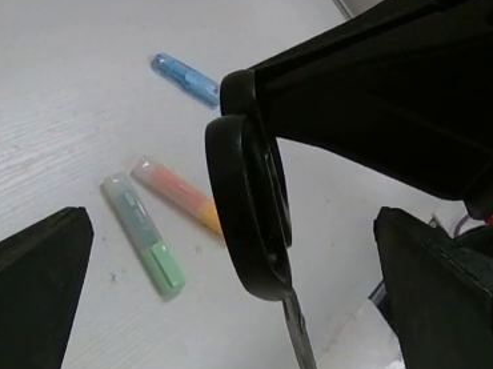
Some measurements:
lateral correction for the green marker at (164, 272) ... Left
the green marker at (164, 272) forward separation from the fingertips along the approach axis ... 12.8 cm
